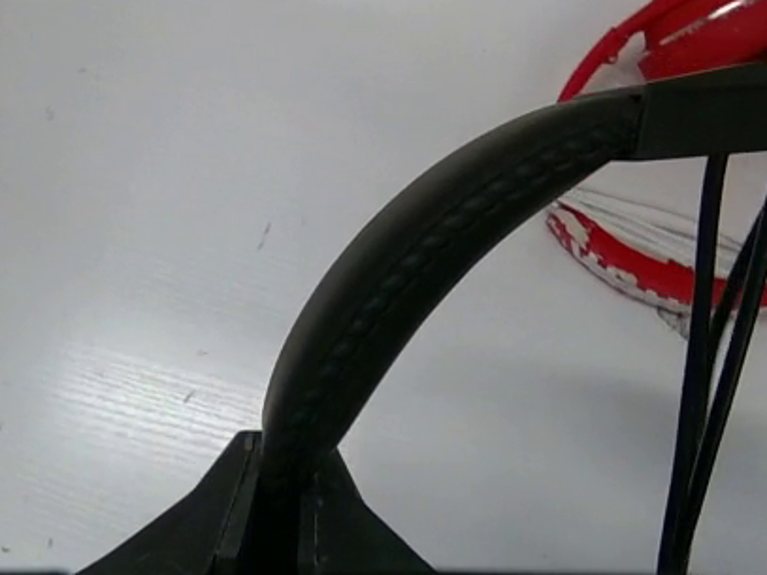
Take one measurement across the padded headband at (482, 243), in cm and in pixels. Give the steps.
Physical span ≈ 8.0 cm
Edge pixels: (267, 395), (736, 66)
Span in pixels = √((736 - 267)² + (395 - 66)²) = 573 px
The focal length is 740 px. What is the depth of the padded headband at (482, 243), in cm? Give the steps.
Depth = focal length · physical span / span in pixels = 740 · 8.0 / 573 = 10.3 cm
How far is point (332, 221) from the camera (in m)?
0.43
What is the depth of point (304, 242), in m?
0.43
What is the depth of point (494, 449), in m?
0.40
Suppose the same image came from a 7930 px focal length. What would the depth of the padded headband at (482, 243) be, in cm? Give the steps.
Depth = focal length · physical span / span in pixels = 7930 · 8.0 / 573 = 110.7 cm
